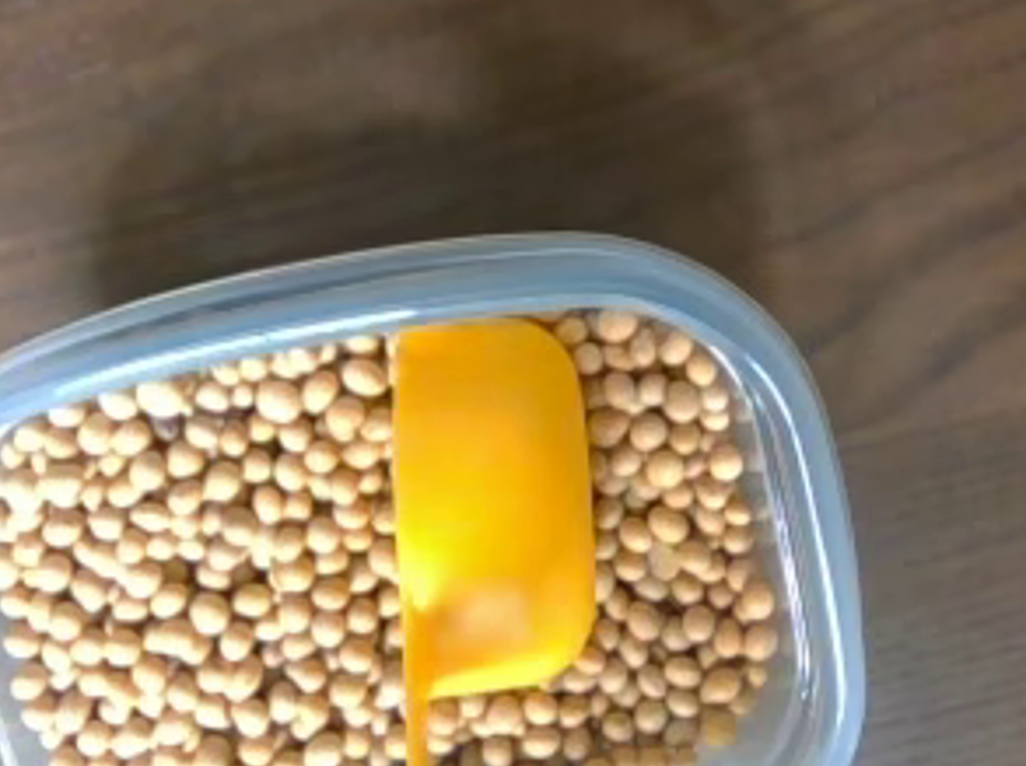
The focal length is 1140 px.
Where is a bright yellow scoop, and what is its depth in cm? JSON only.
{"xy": [488, 417], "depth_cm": 19.1}
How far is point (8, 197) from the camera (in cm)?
25.0
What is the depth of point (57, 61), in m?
0.245
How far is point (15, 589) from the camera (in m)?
0.203
